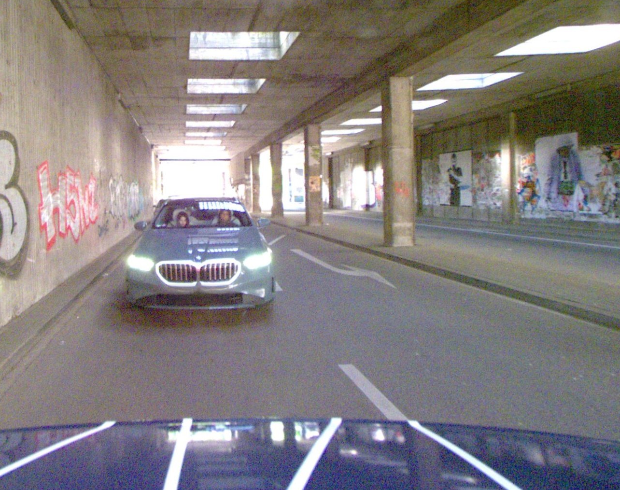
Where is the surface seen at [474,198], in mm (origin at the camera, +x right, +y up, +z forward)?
(7053, 2279, 23103)

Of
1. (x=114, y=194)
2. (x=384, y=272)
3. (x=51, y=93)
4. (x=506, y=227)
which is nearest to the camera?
(x=51, y=93)

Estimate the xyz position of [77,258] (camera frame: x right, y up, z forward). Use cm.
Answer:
(-455, -32, 779)

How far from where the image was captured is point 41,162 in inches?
221

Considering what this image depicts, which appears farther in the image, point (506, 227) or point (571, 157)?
point (506, 227)

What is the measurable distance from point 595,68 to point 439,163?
10929 mm

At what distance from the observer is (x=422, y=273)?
907cm

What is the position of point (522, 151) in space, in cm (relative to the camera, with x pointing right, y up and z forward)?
(785, 382, 2007)

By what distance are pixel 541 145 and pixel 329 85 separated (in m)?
9.52

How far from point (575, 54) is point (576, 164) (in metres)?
5.73

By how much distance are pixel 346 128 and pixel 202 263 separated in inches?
787

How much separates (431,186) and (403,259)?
1694cm

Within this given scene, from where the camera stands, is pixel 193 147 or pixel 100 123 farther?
pixel 193 147

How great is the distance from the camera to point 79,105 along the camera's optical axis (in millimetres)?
7973

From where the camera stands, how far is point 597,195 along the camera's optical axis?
1728 centimetres

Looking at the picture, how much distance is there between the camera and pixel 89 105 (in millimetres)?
8780

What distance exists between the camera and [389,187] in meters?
11.5

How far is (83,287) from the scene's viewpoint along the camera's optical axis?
715cm

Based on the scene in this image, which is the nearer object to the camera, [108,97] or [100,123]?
[100,123]

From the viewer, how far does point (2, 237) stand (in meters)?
4.36

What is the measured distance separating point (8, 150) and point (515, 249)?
41.0 ft

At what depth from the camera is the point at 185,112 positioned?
16456 millimetres

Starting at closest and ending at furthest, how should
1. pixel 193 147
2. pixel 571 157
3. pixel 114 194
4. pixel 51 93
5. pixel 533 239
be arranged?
pixel 51 93 < pixel 114 194 < pixel 533 239 < pixel 571 157 < pixel 193 147
